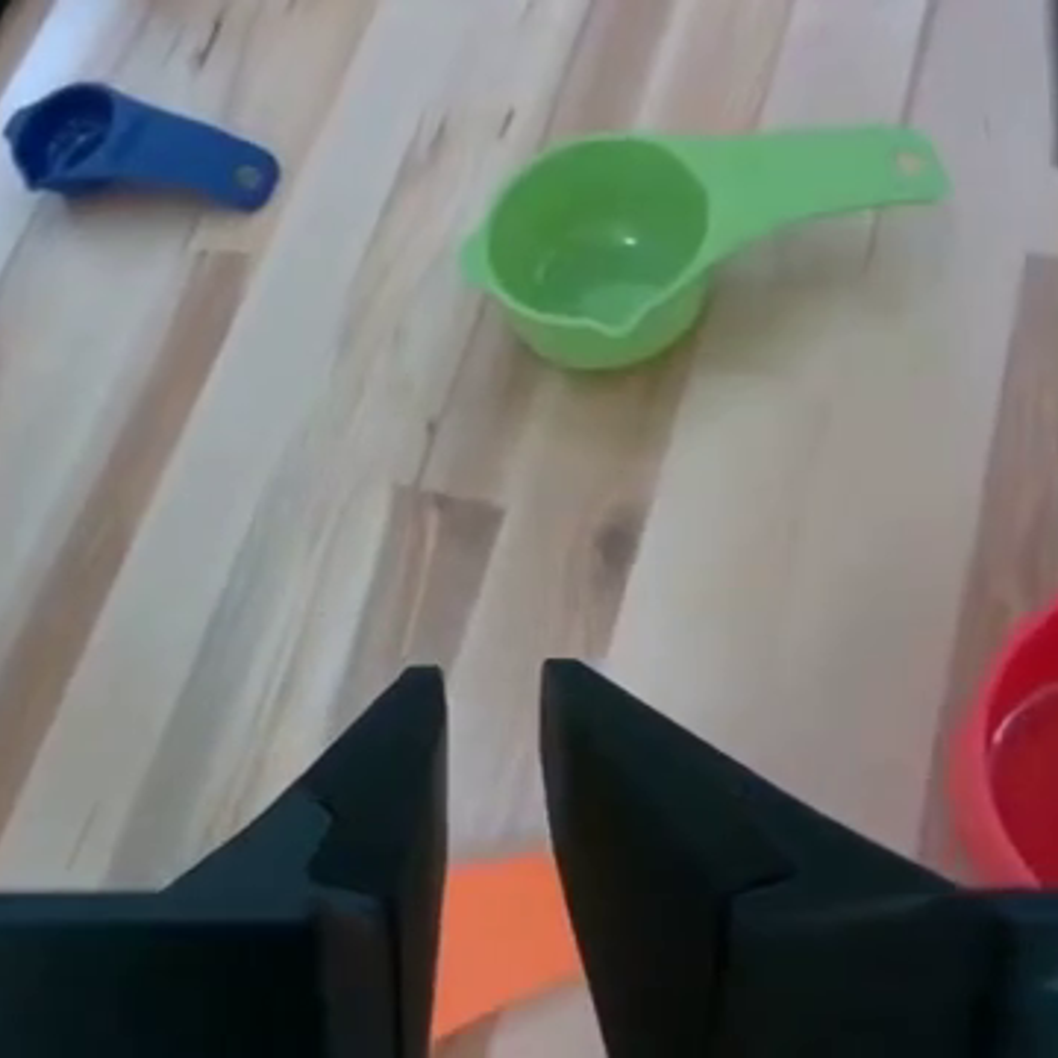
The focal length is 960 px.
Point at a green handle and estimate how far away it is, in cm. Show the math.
Position in the image: (780, 177)
Opposite edges: (710, 195), (948, 179)
Apparent size = sqrt((948 - 710)^2 + (195 - 179)^2) = 239 px
Physical size ≈ 7.0 cm
Distance = focal length * physical size / apparent size = 960 * 7.0 / 239 = 28.1 cm
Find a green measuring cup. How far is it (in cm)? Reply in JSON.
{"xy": [609, 230], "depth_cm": 31.9}
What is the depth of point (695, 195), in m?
0.29
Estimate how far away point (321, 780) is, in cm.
7.5
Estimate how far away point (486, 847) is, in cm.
26.9
